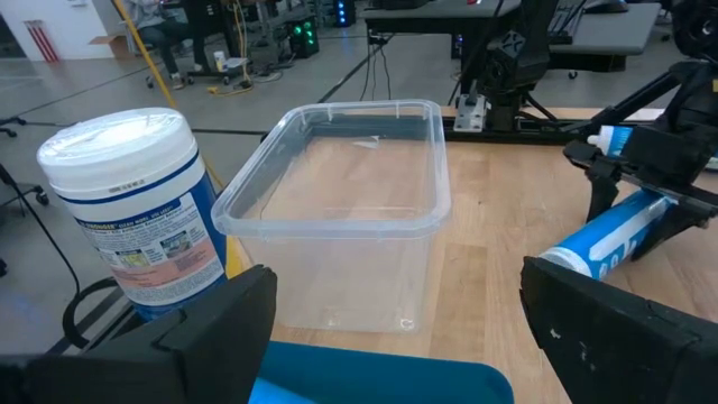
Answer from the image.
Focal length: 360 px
How far must the arm move sideways so the gripper is aligned with the blue tray seen at (330, 375)?
1) left by 35 mm 2) right by 35 mm
-> 1) left by 35 mm
How far does the hand have to reach forward to get level with the blue tray seen at (330, 375)?
1) 125 mm 2) 84 mm
-> 1) 125 mm
Say whether I should move up or down, in my camera's view, to point at the blue tray seen at (330, 375).
1) up 2) down
-> 2) down
